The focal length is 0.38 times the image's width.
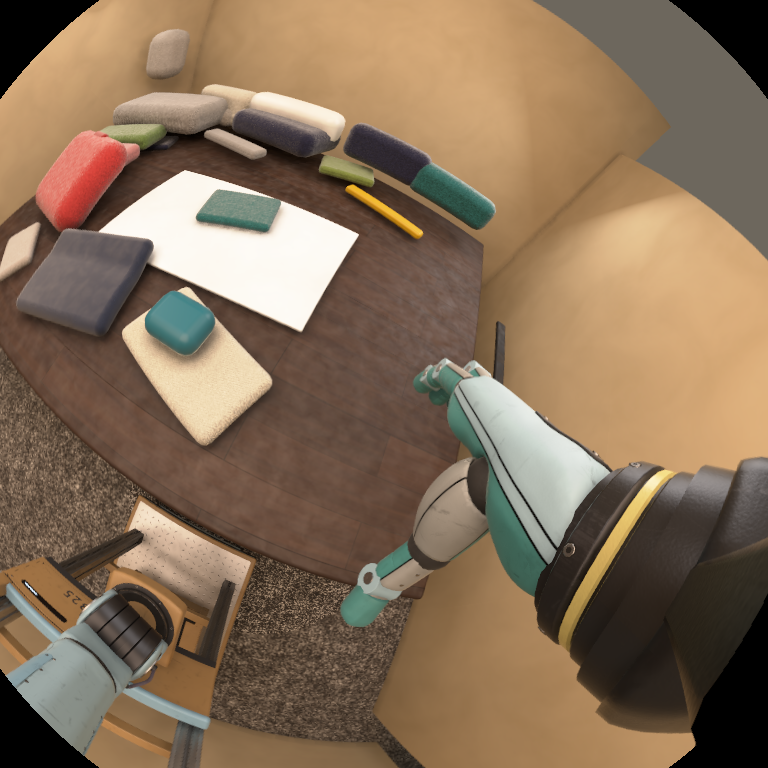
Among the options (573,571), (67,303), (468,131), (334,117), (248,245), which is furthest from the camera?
(468,131)

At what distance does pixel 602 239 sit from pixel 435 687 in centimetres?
237.1

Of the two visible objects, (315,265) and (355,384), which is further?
(315,265)

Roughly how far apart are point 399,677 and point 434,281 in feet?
6.400

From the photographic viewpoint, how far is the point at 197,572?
2.585 feet

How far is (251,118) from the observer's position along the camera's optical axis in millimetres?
940

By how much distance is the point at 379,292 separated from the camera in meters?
1.028

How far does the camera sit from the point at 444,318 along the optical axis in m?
1.124

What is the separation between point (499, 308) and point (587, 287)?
2.876 feet

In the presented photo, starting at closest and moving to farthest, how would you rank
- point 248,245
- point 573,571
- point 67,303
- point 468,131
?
point 573,571 → point 67,303 → point 248,245 → point 468,131

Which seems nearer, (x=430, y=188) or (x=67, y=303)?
(x=67, y=303)

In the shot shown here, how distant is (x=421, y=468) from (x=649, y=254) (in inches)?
53.59

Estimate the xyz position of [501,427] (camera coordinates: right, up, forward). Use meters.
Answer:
(0.041, -0.015, 0.094)

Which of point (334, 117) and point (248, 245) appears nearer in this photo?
point (248, 245)

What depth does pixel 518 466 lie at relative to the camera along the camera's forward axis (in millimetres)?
76

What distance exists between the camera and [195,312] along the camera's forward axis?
22.37 inches

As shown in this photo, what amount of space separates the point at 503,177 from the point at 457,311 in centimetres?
143.9

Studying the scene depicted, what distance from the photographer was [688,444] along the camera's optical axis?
0.478 metres

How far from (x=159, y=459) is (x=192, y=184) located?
1136 millimetres

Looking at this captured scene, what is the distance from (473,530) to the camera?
0.090 meters

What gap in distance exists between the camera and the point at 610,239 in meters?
1.083

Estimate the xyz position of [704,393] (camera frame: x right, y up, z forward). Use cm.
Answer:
(95.1, -2.8, 46.9)

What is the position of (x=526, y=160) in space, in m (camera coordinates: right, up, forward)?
(1.032, 1.618, 1.462)
